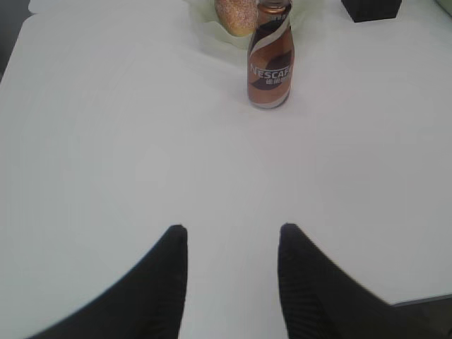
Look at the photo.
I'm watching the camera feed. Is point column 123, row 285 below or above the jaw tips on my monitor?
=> below
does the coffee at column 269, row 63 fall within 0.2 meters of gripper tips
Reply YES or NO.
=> NO
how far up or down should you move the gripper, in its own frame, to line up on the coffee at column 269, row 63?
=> up by 0.030 meters
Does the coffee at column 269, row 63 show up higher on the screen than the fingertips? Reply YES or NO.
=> YES
